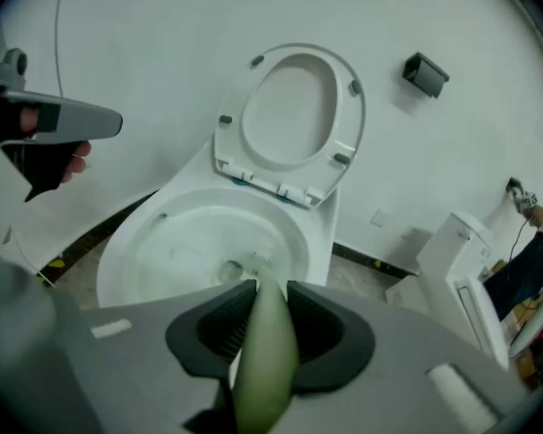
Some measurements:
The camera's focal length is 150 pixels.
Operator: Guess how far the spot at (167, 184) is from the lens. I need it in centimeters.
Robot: 28.5 cm
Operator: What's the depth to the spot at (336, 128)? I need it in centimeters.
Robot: 28.2 cm
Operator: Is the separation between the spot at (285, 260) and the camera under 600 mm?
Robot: yep
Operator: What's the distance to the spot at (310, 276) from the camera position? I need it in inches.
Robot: 9.2 in
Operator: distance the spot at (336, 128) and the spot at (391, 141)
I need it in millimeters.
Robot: 455 mm
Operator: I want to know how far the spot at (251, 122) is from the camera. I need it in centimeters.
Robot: 32.5 cm
